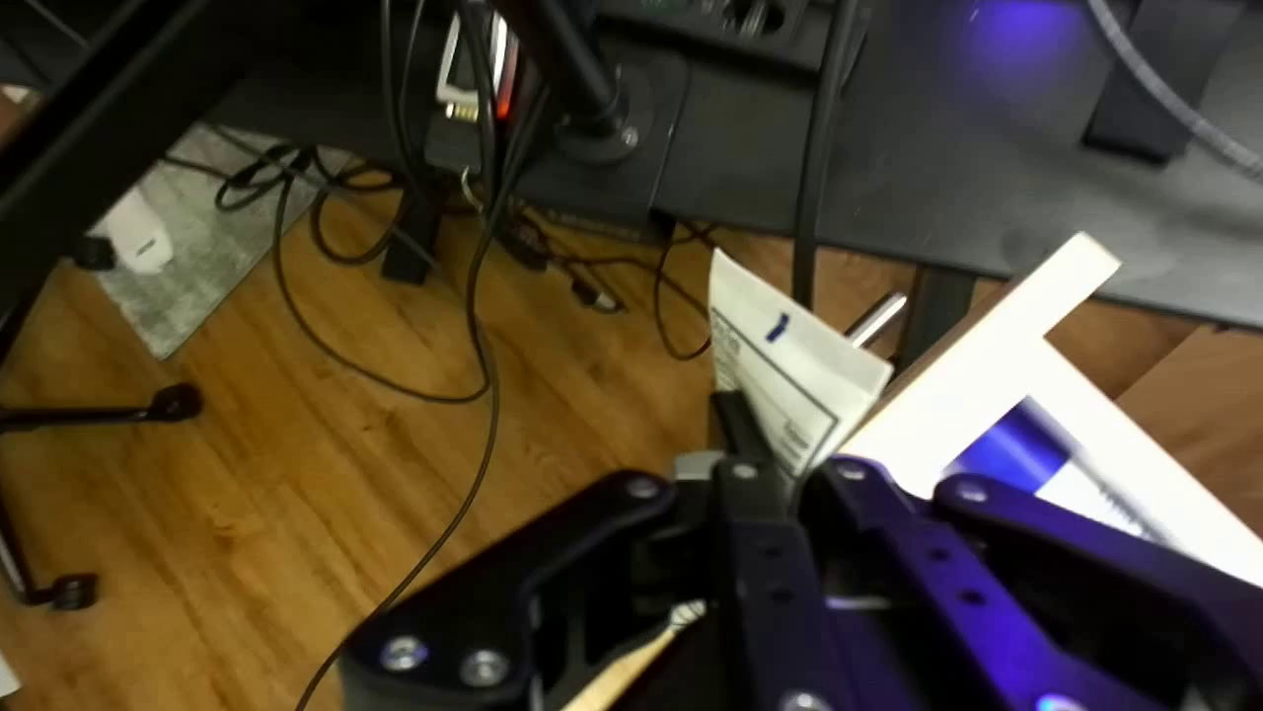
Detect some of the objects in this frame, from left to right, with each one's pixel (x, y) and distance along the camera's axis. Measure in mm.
1. black office chair: [180, 402], 1307 mm
2. gray rug: [213, 251], 1362 mm
3. blue marker: [1017, 451], 304 mm

